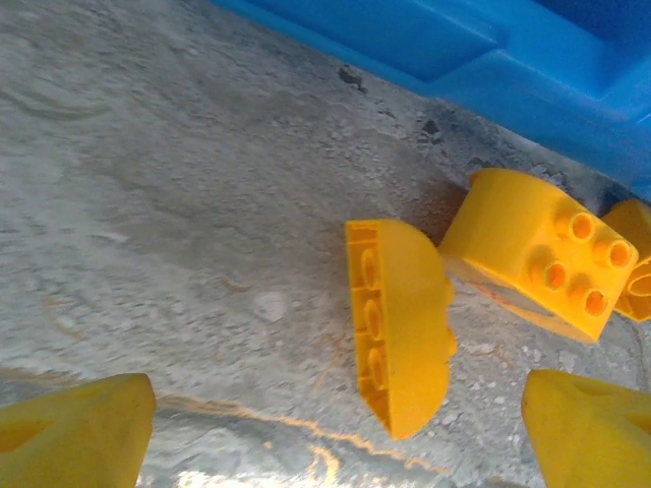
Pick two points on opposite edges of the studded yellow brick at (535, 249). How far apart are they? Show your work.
Actual span ≈ 5.6 cm
Edges: (458, 210), (621, 293)
Apparent span = √((621 - 458)² + (293 - 210)²) = 183 px
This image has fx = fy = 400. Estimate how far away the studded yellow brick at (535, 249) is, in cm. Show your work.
Distance from the camera = focal length × actual span / apparent span = 400 × 5.6 / 183 = 12.2 cm
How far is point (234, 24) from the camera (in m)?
0.127
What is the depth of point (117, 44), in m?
0.119
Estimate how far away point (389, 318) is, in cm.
11.1
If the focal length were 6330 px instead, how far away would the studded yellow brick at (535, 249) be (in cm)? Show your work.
Distance from the camera = focal length × actual span / apparent span = 6330 × 5.6 / 183 = 193.7 cm
